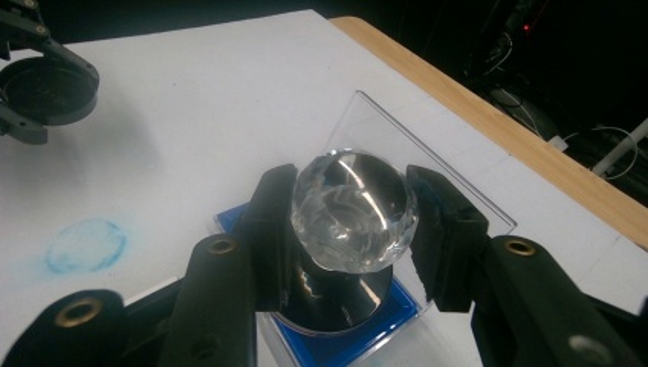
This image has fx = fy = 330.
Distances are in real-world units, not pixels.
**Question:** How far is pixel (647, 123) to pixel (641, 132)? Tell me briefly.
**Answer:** The distance from pixel (647, 123) to pixel (641, 132) is 4 cm.

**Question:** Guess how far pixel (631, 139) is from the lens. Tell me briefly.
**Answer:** Pixel (631, 139) has a depth from the camera of 128 cm.

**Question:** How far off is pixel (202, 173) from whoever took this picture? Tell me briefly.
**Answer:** Pixel (202, 173) sits 29 cm from the camera.

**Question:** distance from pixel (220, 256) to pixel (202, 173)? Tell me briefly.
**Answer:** The Euclidean distance from pixel (220, 256) to pixel (202, 173) measures 24 cm.

